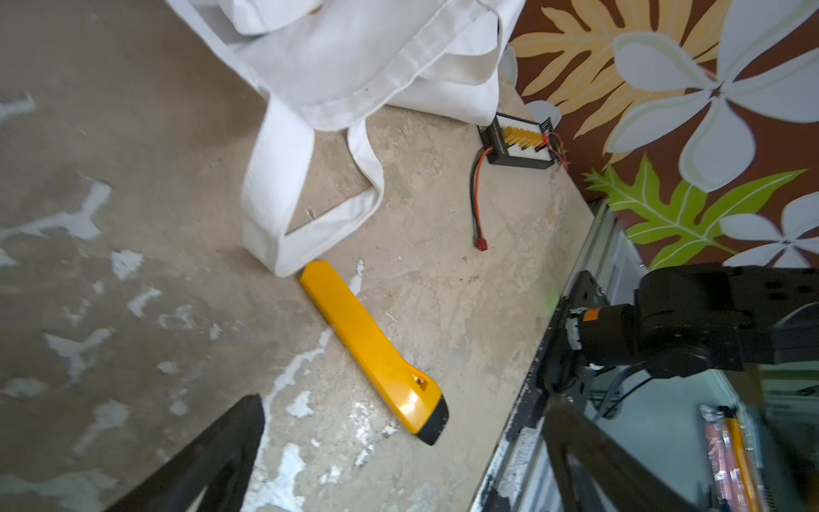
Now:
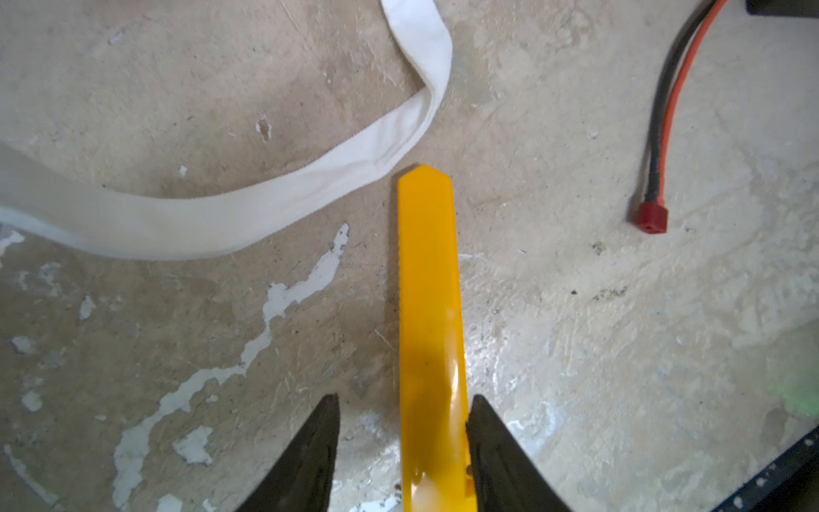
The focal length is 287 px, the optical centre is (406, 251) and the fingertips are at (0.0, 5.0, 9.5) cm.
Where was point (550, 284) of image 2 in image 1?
[451, 277]
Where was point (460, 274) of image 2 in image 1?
[416, 278]
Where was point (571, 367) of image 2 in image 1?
[468, 313]
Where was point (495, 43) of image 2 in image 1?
[408, 172]
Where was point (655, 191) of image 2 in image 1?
[480, 232]
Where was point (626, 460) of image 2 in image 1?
[497, 353]
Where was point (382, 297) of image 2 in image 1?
[386, 295]
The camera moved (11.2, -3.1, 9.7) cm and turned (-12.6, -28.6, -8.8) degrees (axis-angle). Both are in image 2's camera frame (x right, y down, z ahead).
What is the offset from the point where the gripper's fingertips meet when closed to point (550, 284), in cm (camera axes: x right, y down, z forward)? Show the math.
Match in image 1: (451, 277)
Lens distortion: small
With the camera's turn undone = (451, 277) rotated by (12.6, 28.6, 8.8) degrees = (626, 232)
Shift in x = 626 − 550 = 76 px
Pixels from centre = 626 − 406 = 220 px
Depth = (focal length × move right − pixels from centre × move ahead) / shift = (287 × 11.2 − 220 × 9.7) / 76 = (3214.4 − 2134) / 76 = 1080.4 / 76 = 14.2 cm
Right of the camera = (x − centre x) × depth / focal length = (550 − 406) × 14.2 / 287 = 7.1 cm
Down from the camera = (y − centre y) × depth / focal length = (284 − 251) × 14.2 / 287 = 1.6 cm
From the fingertips = (right, down, depth) − fingertips = (7.1, 1.6, 14.2) − (0.0, 5.0, 9.5) = (7.1, -3.4, 4.7) cm
Between the fingers? no
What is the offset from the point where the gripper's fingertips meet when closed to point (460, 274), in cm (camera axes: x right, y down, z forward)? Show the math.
Match in image 1: (416, 278)
Lens distortion: small
With the camera's turn undone = (416, 278) rotated by (12.6, 28.6, 8.8) degrees = (576, 227)
Shift in x = 576 − 460 = 116 px
Pixels from centre = 576 − 406 = 170 px
Depth = (focal length × move right − pixels from centre × move ahead) / shift = (287 × 11.2 − 170 × 9.7) / 116 = (3214.4 − 1649) / 116 = 1565.4 / 116 = 13.5 cm
Right of the camera = (x − centre x) × depth / focal length = (460 − 406) × 13.5 / 287 = 2.5 cm
Down from the camera = (y − centre y) × depth / focal length = (274 − 251) × 13.5 / 287 = 1.1 cm
From the fingertips = (right, down, depth) − fingertips = (2.5, 1.1, 13.5) − (0.0, 5.0, 9.5) = (2.5, -3.9, 4.0) cm
Between the fingers? no
